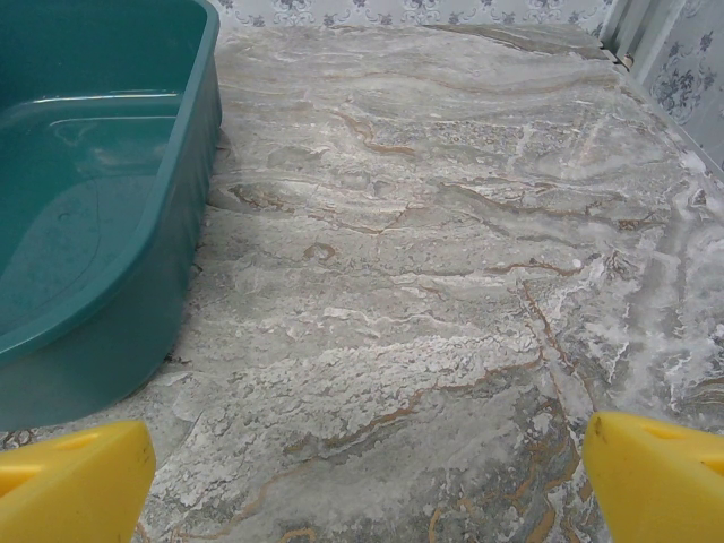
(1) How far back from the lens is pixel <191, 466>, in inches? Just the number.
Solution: 5.9
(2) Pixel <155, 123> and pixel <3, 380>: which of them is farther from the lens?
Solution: pixel <155, 123>
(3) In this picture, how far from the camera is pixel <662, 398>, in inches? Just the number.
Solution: 6.6
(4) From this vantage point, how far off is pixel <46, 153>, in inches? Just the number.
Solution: 10.0
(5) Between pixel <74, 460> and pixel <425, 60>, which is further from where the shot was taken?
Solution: pixel <425, 60>
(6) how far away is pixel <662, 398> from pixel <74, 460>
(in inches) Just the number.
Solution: 7.5
